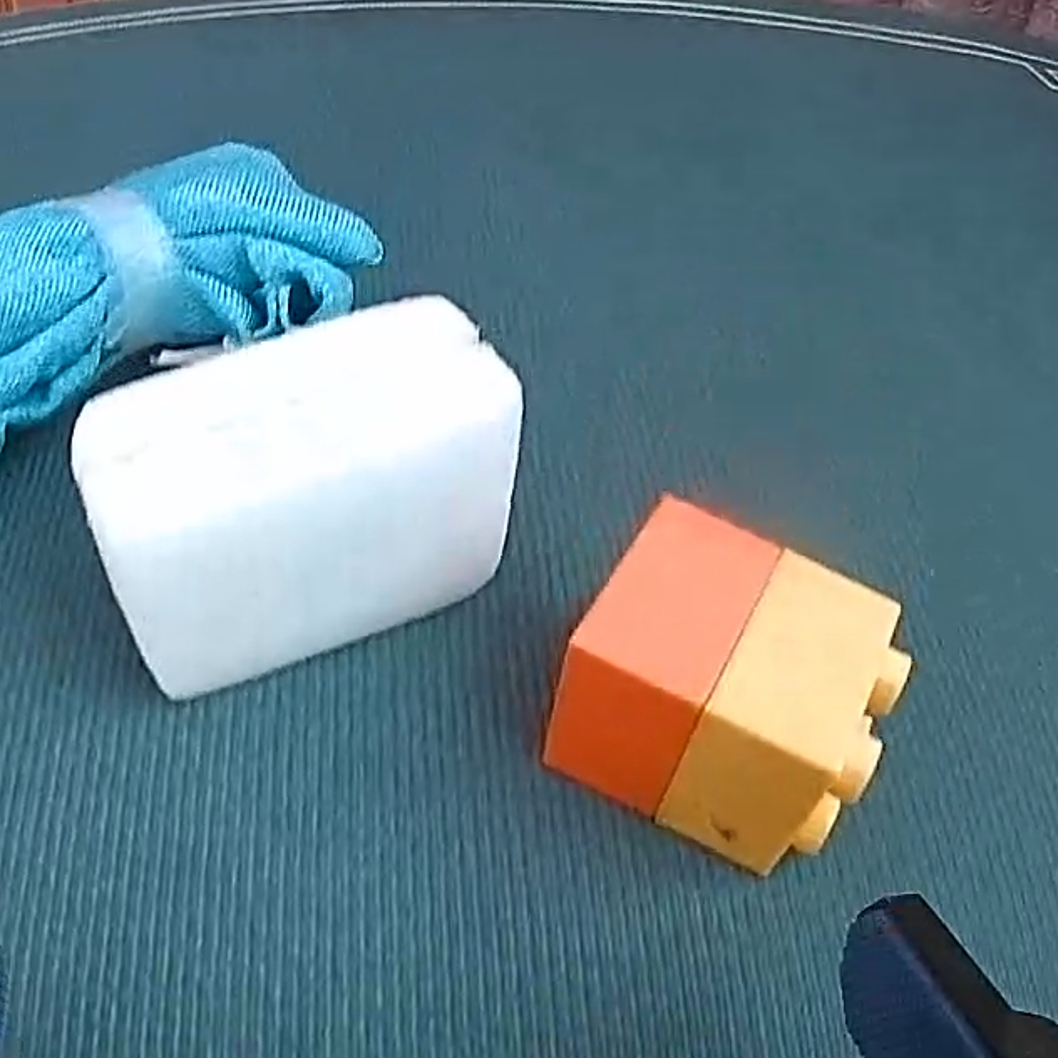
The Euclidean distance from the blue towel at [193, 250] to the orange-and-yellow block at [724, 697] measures 124 millimetres.
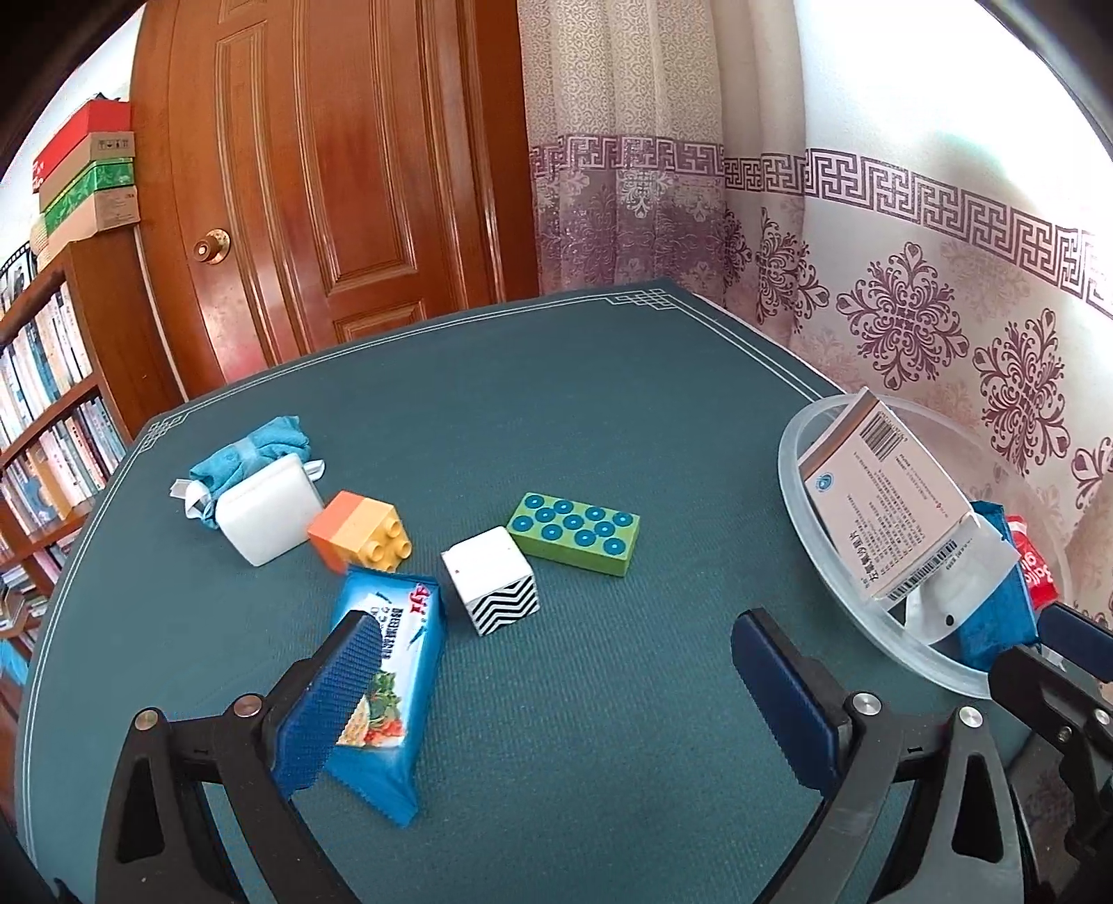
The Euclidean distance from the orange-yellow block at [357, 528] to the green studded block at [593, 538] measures 112 millimetres.
